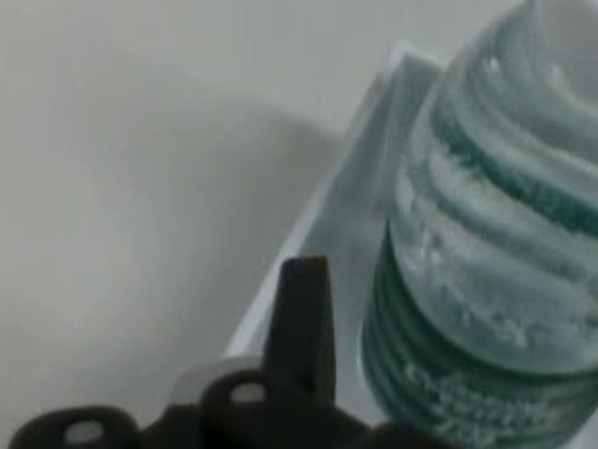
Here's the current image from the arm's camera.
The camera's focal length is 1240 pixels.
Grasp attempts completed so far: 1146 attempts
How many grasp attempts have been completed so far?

So far, 1146 grasp attempts have been completed.

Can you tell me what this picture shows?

It shows a ridged, see-through bottle with a green label on the right, with dark gripper parts at the bottom and a plain light grey surface on the left.

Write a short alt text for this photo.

A blurry close-up of a clear and green bottle beside a dark gripper on a pale surface.

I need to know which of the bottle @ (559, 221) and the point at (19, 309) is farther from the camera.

the point at (19, 309)

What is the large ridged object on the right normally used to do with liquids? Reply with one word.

Hold

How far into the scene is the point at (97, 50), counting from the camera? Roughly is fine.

38 centimeters

